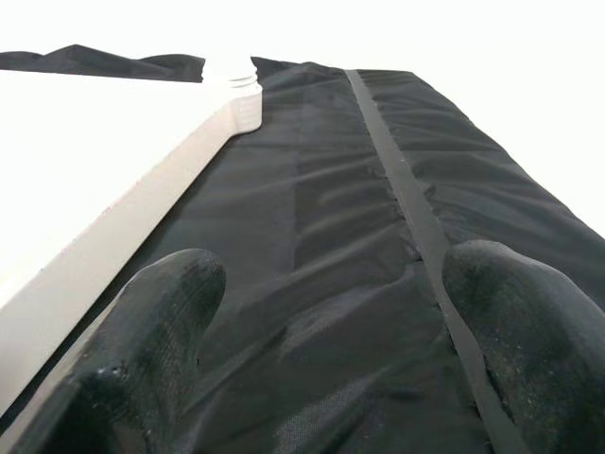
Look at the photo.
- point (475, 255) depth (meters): 0.089
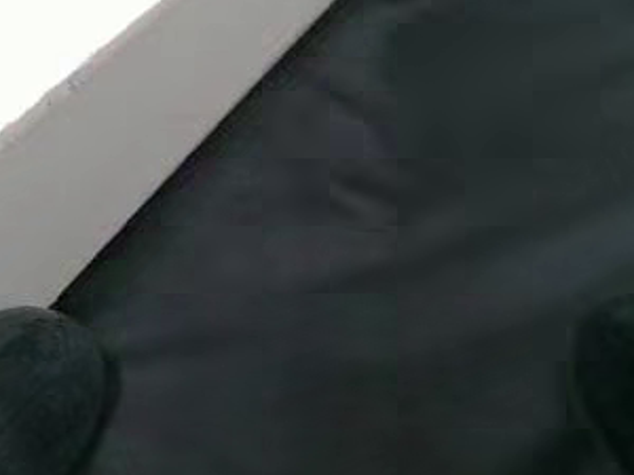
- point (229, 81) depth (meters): 0.116
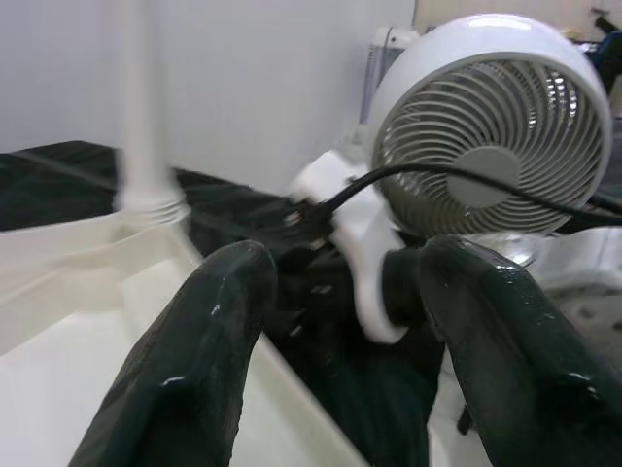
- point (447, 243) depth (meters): 0.088
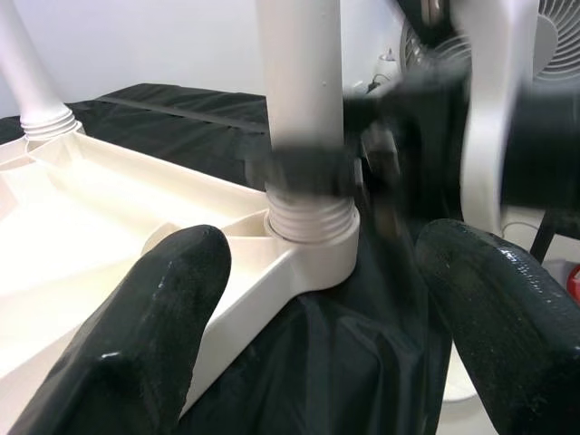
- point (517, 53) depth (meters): 0.094
